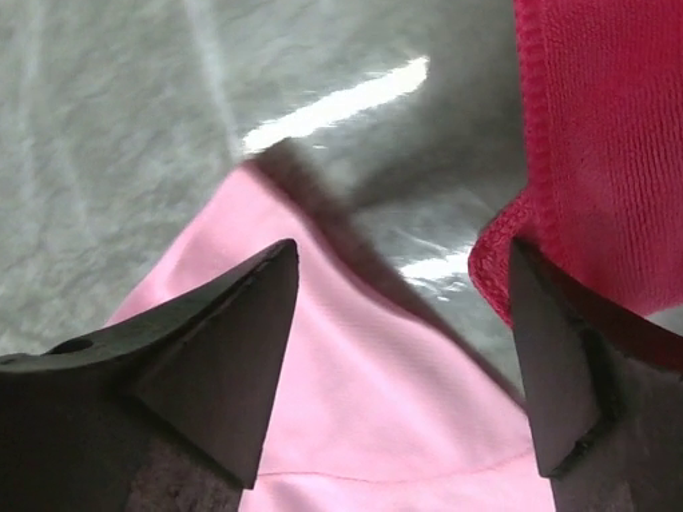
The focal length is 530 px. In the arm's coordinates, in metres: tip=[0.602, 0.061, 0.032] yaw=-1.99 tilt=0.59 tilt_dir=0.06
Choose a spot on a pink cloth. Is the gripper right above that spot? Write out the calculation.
Pink cloth: at (389, 421)
Spot straight below the gripper: (412, 238)
Gap right in the image: about -0.010 m
Gap up in the image: about -0.077 m
Image right, in the arm's axes = (cos(yaw), sin(yaw)) = (cos(-1.99), sin(-1.99)) = (-0.407, -0.913)
Image up, in the arm's axes = (-sin(yaw), cos(yaw)) = (0.913, -0.407)
Move = gap right * image right + gap up * image up = -0.010 * (-0.407, -0.913) + (-0.077) * (0.913, -0.407) = (-0.066, 0.040) m
New position = tip + move = (0.602, 0.061) + (-0.066, 0.040) = (0.536, 0.101) m
Length of the move = sqrt((-0.066)^2 + 0.040^2) = 0.077 m
Lined up (within 0.02 m)? 0.077 >= 0.02, so no
